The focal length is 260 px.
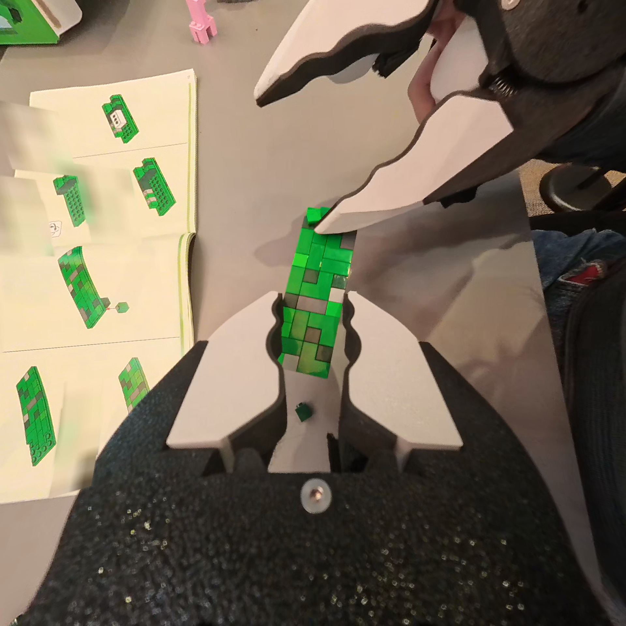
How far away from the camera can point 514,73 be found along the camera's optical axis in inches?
4.16

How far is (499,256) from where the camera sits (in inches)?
8.56

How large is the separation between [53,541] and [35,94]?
419mm

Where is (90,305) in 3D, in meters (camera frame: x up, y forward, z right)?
(0.005, 0.203, -0.172)

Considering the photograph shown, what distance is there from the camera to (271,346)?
0.308 feet

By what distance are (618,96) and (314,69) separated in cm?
15.9

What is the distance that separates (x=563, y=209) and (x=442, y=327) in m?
1.190

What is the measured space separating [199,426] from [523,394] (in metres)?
0.218

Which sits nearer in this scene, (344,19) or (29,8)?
(344,19)

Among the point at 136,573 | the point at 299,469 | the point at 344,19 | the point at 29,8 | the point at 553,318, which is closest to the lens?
the point at 136,573

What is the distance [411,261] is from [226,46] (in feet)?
1.077

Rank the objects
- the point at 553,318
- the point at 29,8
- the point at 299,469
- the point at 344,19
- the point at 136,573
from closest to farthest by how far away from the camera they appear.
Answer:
1. the point at 136,573
2. the point at 344,19
3. the point at 299,469
4. the point at 553,318
5. the point at 29,8

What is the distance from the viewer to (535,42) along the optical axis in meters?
0.095

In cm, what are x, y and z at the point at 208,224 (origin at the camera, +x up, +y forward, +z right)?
(7.9, 23.5, -9.4)

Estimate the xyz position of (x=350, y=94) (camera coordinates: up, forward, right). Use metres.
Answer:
(0.227, 0.273, 0.038)

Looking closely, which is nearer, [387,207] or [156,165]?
[387,207]

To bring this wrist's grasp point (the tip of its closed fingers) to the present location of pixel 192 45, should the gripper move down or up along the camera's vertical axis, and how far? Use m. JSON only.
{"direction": "up", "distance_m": 0.298}

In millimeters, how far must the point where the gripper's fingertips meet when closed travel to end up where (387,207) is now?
58

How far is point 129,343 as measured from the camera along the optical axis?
0.201 m

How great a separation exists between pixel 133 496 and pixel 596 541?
27.1cm

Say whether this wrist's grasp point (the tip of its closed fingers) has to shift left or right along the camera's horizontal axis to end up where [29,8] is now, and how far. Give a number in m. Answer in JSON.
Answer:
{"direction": "left", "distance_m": 0.301}

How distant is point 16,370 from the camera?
0.652 ft

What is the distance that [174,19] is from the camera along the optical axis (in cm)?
31.6

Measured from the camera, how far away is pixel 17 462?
0.601ft

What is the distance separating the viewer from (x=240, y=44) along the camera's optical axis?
11.81 inches

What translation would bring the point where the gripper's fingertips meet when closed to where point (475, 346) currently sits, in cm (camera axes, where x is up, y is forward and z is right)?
(-3.4, 5.4, 12.2)

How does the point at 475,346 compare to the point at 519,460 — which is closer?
the point at 519,460
